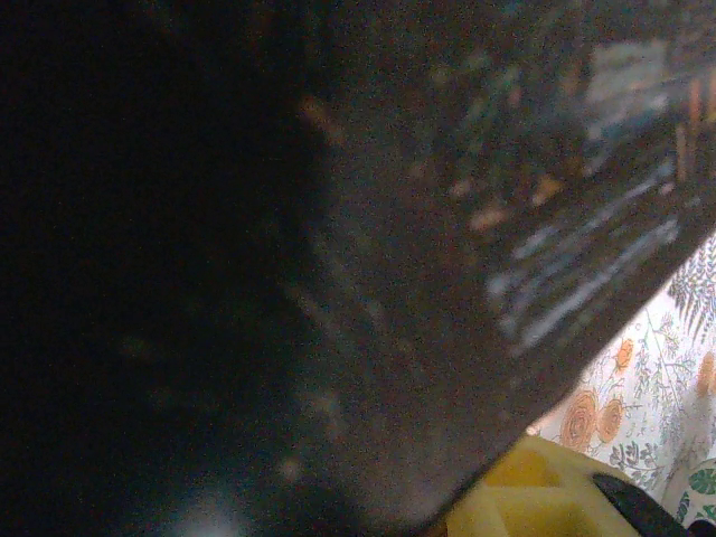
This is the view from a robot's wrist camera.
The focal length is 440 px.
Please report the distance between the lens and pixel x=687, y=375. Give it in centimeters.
~32.9 cm
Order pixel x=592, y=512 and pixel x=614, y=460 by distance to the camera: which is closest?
Pixel x=592, y=512
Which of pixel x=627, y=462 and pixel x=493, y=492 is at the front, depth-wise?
Pixel x=493, y=492
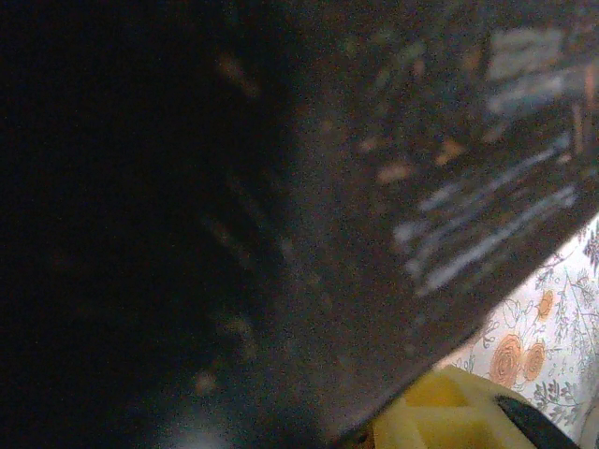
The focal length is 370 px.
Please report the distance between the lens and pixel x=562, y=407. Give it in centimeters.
~28.2 cm
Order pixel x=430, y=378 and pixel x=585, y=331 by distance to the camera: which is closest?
Pixel x=430, y=378
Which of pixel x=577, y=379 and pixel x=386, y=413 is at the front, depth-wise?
Pixel x=386, y=413
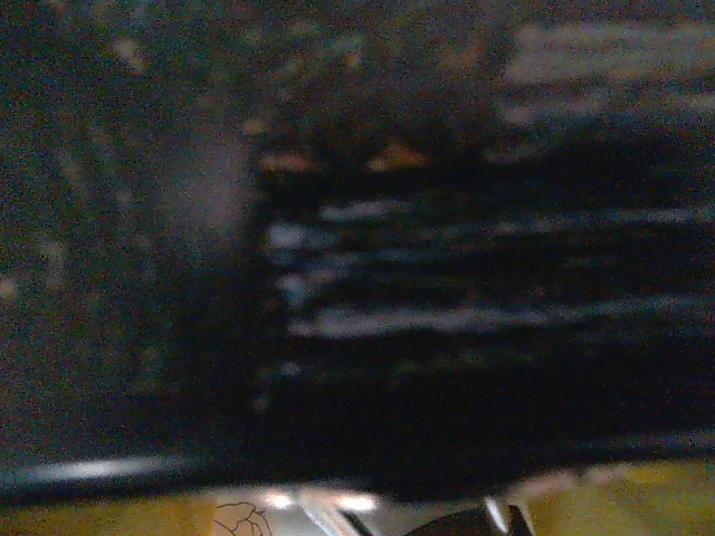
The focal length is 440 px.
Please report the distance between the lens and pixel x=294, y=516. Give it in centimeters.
~9.7 cm
